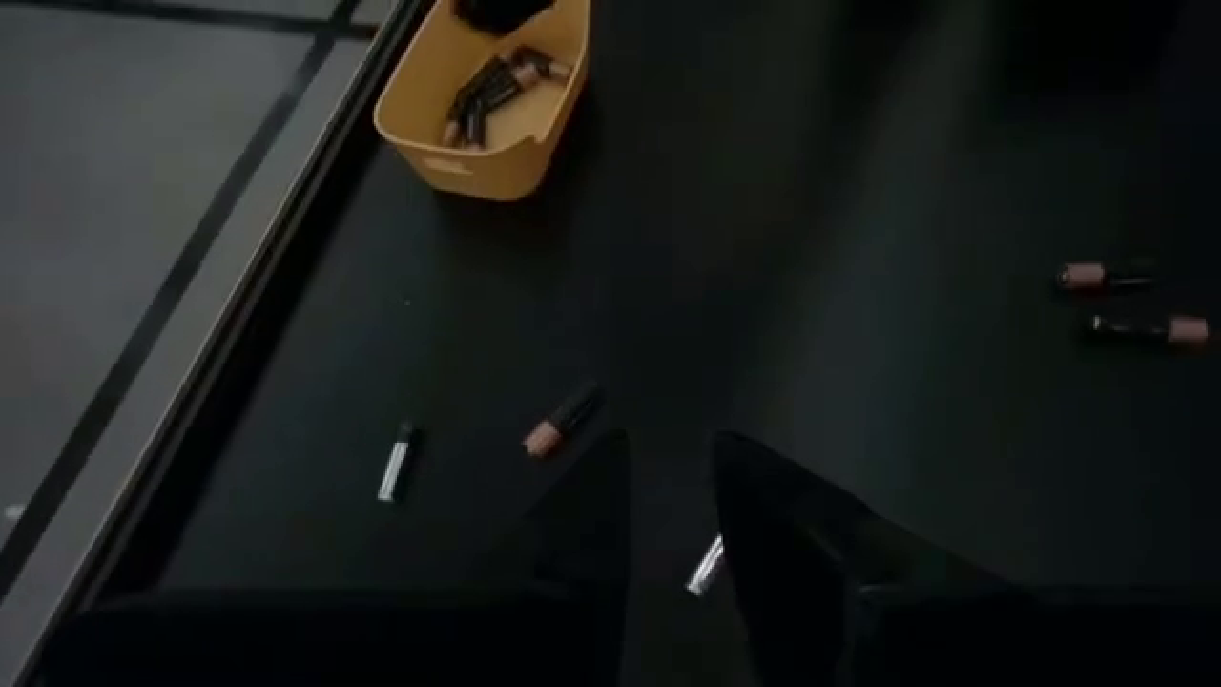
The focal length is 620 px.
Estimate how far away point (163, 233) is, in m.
1.591
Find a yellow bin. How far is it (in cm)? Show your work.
Location: (498, 172)
Edges: (408, 48), (567, 118)
Size in the image = sqrt((567 - 408)**2 + (118 - 48)**2) = 174 px
True size ~ 11.4 cm
Distance from the camera = focal length * true size / size in the image = 620 * 11.4 / 174 = 40.6 cm
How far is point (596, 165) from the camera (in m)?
0.413
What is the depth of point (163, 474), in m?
0.339
